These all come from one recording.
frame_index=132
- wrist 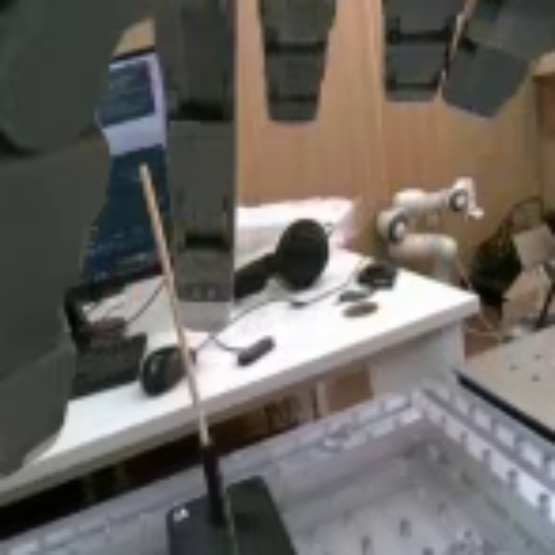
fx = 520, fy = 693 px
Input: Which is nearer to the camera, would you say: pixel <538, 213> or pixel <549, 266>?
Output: Pixel <549, 266>.
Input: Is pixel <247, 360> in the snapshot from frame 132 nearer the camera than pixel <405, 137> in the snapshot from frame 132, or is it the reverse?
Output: Pixel <247, 360> in the snapshot from frame 132.
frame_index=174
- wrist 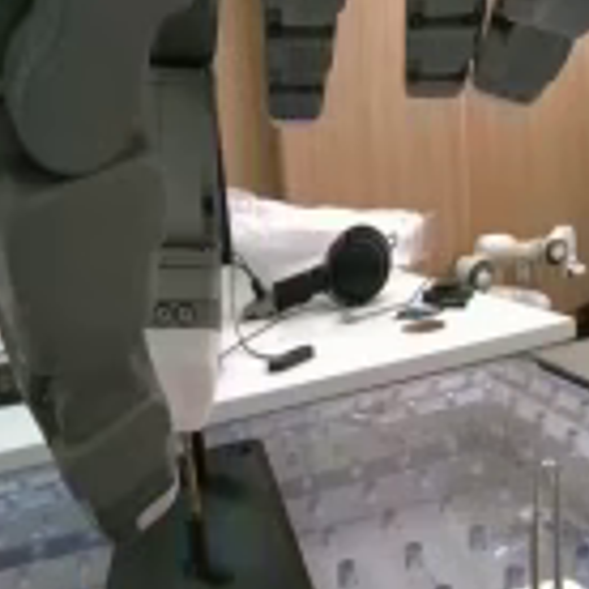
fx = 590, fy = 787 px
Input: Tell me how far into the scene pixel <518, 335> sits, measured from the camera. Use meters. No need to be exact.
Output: 0.7 m.
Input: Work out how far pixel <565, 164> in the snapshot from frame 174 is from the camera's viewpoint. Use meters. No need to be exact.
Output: 2.9 m.
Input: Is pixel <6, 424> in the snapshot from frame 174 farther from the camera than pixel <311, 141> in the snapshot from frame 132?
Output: No.
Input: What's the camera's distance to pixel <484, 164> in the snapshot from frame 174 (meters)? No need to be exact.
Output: 2.7 m.
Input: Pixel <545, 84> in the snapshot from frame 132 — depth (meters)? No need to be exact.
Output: 3.1 m.
